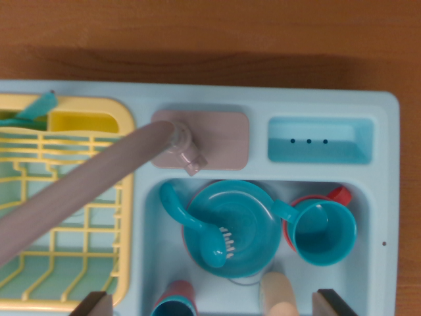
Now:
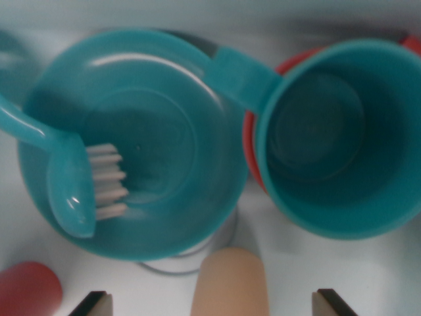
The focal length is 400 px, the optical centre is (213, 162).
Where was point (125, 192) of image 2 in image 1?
[234, 248]
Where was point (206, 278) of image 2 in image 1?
[266, 284]
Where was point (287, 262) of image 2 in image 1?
[298, 278]
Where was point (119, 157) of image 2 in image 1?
[230, 234]
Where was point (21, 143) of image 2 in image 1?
[184, 226]
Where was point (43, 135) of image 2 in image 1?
[201, 225]
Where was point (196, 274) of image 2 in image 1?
[257, 284]
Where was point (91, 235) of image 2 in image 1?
[221, 266]
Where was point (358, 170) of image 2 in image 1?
[326, 237]
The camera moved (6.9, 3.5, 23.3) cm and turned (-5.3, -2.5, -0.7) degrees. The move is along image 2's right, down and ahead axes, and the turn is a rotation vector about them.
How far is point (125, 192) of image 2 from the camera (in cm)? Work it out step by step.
In image 1: (234, 248)
Lens distortion: small
Without the rotation = (234, 248) rotated by (5.3, 2.5, 0.7) degrees = (250, 210)
Shift in x = 250 - 125 = 125 px
Pixels from centre = 250 - 213 = 37 px
Depth = (focal length * move right - pixels from centre * move ahead) / shift = (400 * 6.9 - 37 * 23.3) / 125 = (2760 - 862.1) / 125 = 1897.9 / 125 = 15.2 cm
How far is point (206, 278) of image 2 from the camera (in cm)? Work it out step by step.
In image 1: (266, 284)
Lens distortion: small
Without the rotation = (266, 284) rotated by (5.3, 2.5, 0.7) degrees = (281, 246)
Shift in x = 281 - 206 = 75 px
Pixels from centre = 281 - 213 = 68 px
Depth = (focal length * move right - pixels from centre * move ahead) / shift = (400 * 6.9 - 68 * 23.3) / 75 = (2760 - 1584.4) / 75 = 1175.6 / 75 = 15.7 cm
